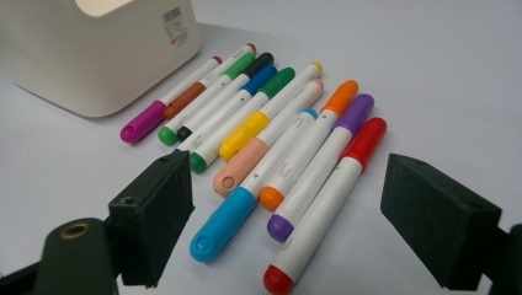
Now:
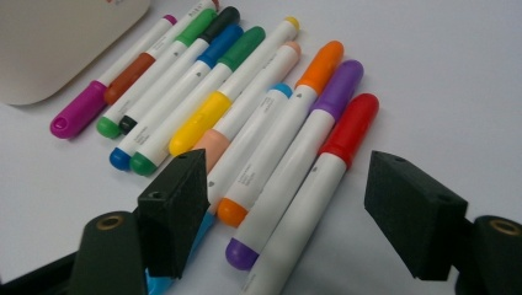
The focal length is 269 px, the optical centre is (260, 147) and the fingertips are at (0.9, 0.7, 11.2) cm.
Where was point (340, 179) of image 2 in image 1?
[357, 178]
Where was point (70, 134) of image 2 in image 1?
[134, 140]
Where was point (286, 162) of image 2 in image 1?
[315, 163]
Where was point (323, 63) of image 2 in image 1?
[342, 95]
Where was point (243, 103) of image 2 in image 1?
[279, 121]
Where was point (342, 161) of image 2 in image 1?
[360, 164]
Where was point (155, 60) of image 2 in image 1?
[206, 88]
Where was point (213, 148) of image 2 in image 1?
[256, 151]
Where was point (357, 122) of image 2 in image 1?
[371, 136]
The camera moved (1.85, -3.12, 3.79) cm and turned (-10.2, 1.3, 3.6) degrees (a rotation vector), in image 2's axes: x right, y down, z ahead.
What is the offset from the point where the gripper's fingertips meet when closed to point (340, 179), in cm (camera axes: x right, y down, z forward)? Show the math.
Match in image 1: (357, 178)
Lens distortion: small
Corrected for the turn = (357, 178) rotated by (10.2, -1.3, -3.6) degrees = (350, 124)
Parallax in y = 124 - 179 = -55 px
Pixels from centre = 124 - 147 = -23 px
Depth = (focal length × move down - pixels from centre × move ahead) / parallax = (269 × (-3.12) - (-23) × 3.79) / (-55) = (-839.28 - (-87.17)) / (-55) = -752.11 / (-55) = 13.7 cm
Right of the camera = (x - centre x) × depth / focal length = (340 - 260) × 13.7 / 269 = 4.1 cm
Down from the camera = (y - centre y) × depth / focal length = (179 - 147) × 13.7 / 269 = 1.6 cm
Offset = (right, down, depth) - fingertips = (4.1, 1.6, 13.7) - (0.9, 0.7, 11.2) = (3.2, 0.9, 2.5) cm
Would the fingertips close on that exact spot? no
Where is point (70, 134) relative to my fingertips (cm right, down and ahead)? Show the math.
Match in image 1: (134, 140)
Lens distortion: small
Corrected for the turn = (134, 140) rotated by (10.2, -1.3, -3.6) degrees = (122, 99)
Parallax in x = 122 - 70 = 52 px
Pixels from centre = 122 - 260 = -138 px
Depth = (focal length × move right - pixels from centre × move ahead) / parallax = (269 × 1.85 - (-138) × 3.79) / 52 = (497.65 - (-523.02)) / 52 = 1020.67 / 52 = 19.6 cm
Right of the camera ≈ -14.0 cm
Down from the camera ≈ -1.0 cm
Offset = (right, down, depth) - fingertips = (-14.0, -1.0, 19.6) - (0.9, 0.7, 11.2) = (-14.9, -1.7, 8.4) cm
Would the fingertips close on that exact spot? no
